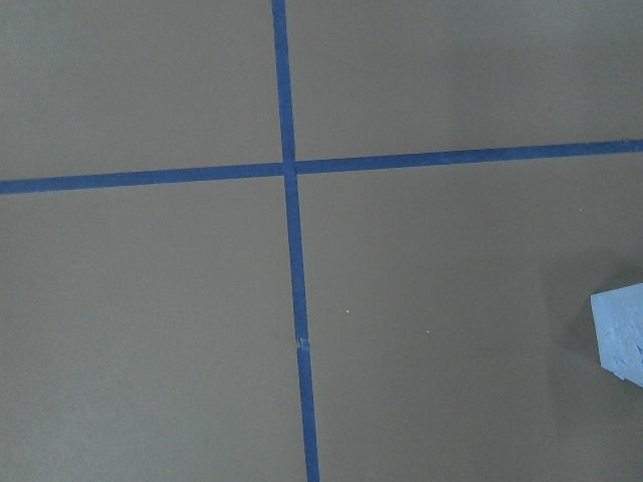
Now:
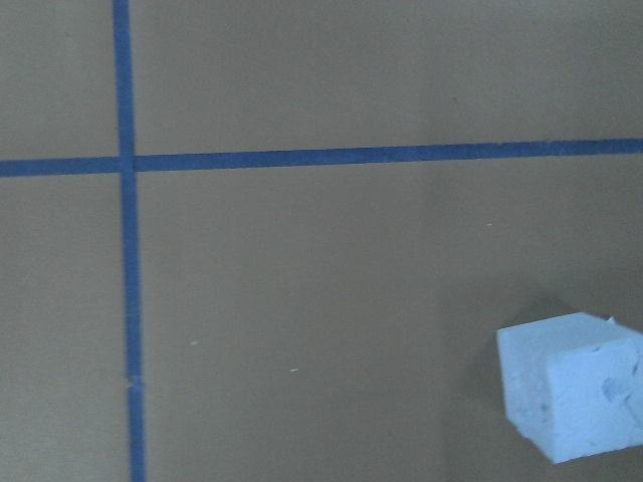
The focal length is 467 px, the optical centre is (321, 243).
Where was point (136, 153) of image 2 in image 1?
[296, 159]
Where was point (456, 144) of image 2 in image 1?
[552, 144]
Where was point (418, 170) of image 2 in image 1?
[522, 166]
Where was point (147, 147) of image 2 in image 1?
[304, 154]
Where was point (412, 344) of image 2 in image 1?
[521, 309]
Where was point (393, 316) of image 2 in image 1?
[505, 286]
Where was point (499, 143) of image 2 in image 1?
[587, 142]
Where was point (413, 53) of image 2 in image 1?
[515, 72]
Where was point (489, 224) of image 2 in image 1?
[581, 208]
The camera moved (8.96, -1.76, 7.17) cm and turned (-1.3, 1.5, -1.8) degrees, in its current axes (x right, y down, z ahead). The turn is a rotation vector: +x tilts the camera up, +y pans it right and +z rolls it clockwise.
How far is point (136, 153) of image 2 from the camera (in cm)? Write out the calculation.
Match in image 1: (296, 159)
Lens distortion: small
Corrected for the turn = (296, 159) rotated by (1.3, -1.5, 1.8) degrees = (286, 147)
Disparity in x = 286 - 136 = 150 px
Pixels from centre = 286 - 321 = -35 px
Depth = (focal length × move right - pixels from centre × move ahead) / disparity = (467 × 8.96 - (-35) × 7.17) / 150 = (4184.32 - (-250.95)) / 150 = 4435.27 / 150 = 29.6 cm
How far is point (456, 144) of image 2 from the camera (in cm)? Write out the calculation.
Match in image 1: (552, 144)
Lens distortion: small
Corrected for the turn = (552, 144) rotated by (1.3, -1.5, 1.8) degrees = (541, 141)
Disparity in x = 541 - 456 = 85 px
Pixels from centre = 541 - 321 = 220 px
Depth = (focal length × move right - pixels from centre × move ahead) / disparity = (467 × 8.96 - 220 × 7.17) / 85 = (4184.32 - 1577.4) / 85 = 2606.92 / 85 = 30.7 cm
